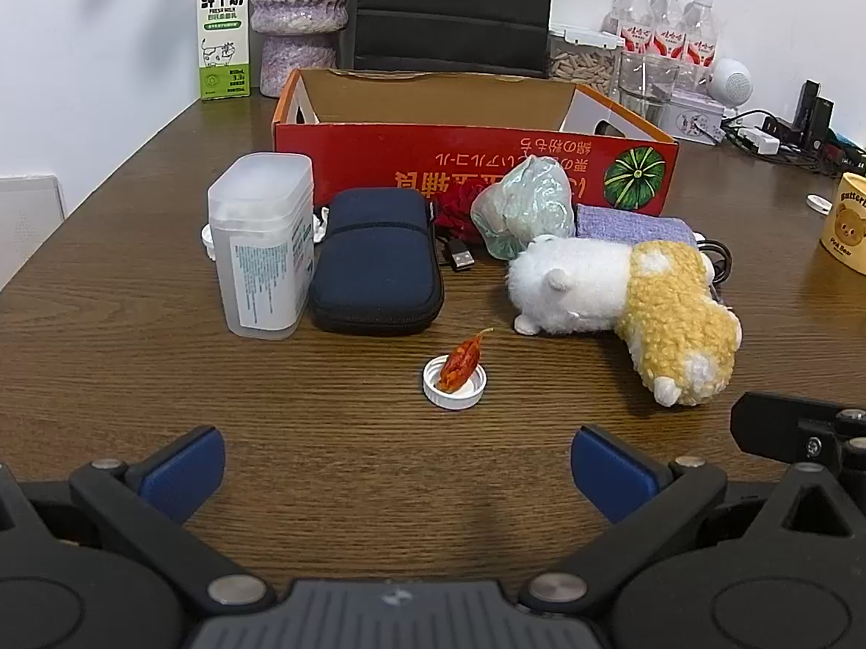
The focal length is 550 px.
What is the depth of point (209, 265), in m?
0.351
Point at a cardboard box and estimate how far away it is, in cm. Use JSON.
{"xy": [409, 130], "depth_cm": 37.9}
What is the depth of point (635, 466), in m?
0.106
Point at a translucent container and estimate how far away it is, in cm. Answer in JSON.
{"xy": [263, 202], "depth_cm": 25.1}
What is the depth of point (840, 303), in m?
0.361
